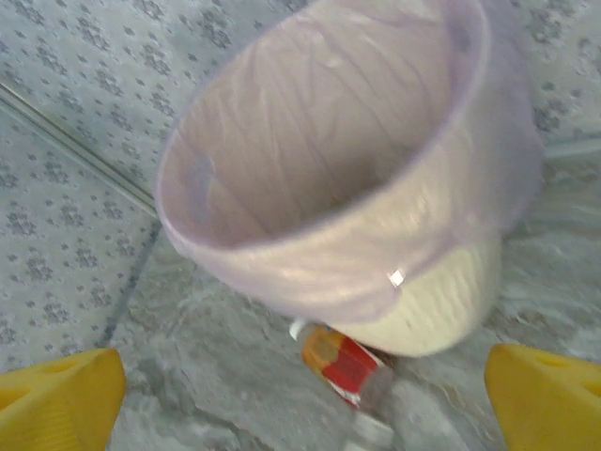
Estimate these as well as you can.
Estimate the distance between the camera and point [50, 137]. Use centimeters.
68.6 cm

Estimate the distance between the camera and point [216, 197]. Use centimeters.
35.7 cm

Estimate the distance between the camera and point [389, 44]. Use centimeters.
34.0 cm

Estimate the distance between the camera and point [259, 283]. Use centimeters.
22.6 cm

Estimate the distance between the camera and point [56, 408]. Use centimeters.
7.0 cm

Estimate the distance between the camera and point [330, 256]. Use centimeters.
19.7 cm

what depth is point [307, 437] at
Use centimeters.
42.9 cm

